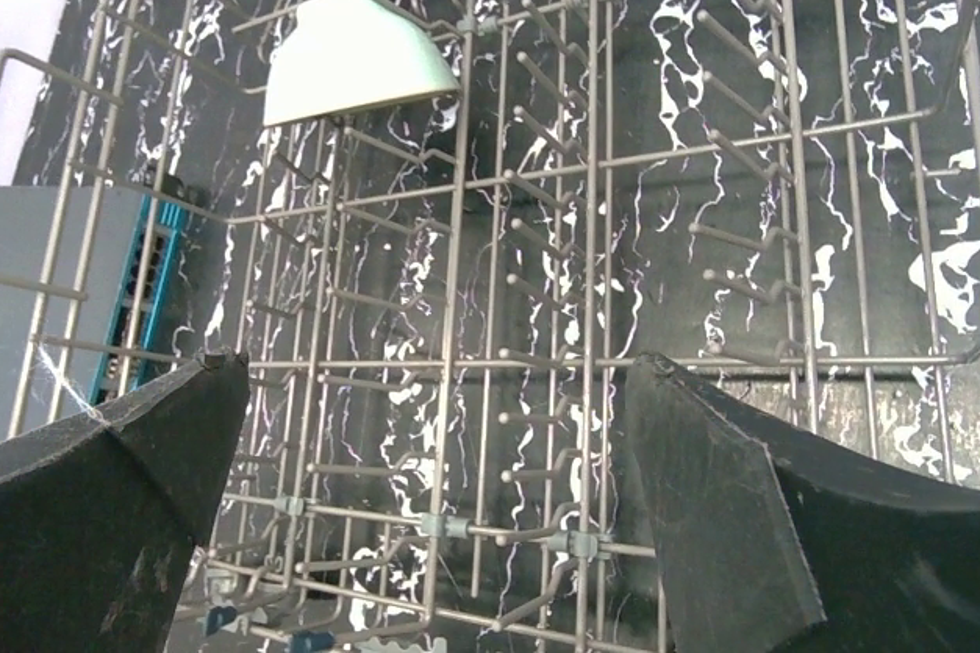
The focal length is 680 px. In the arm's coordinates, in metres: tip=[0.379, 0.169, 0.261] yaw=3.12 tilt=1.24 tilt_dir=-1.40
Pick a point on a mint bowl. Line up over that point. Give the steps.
Mint bowl: pixel (350, 61)
Where the gripper would land: (683, 443)
Error right in the picture ~ -0.123 m
Error up in the picture ~ 0.197 m
Picture right, in the arm's axes = (cos(yaw), sin(yaw)) = (cos(3.12), sin(3.12)) = (-1.000, 0.022)
Picture up, in the arm's axes = (-sin(yaw), cos(yaw)) = (-0.022, -1.000)
Move = error right * picture right + error up * picture up = -0.123 * (-1.000, 0.022) + 0.197 * (-0.022, -1.000) = (0.119, -0.200) m
Goal = tip + move = (0.379, 0.169) + (0.119, -0.200) = (0.498, -0.031) m
Length of the move = sqrt(0.119**2 + (-0.200)**2) = 0.233 m
Lined up before moving (within 0.02 m)? 0.233 >= 0.02, so no
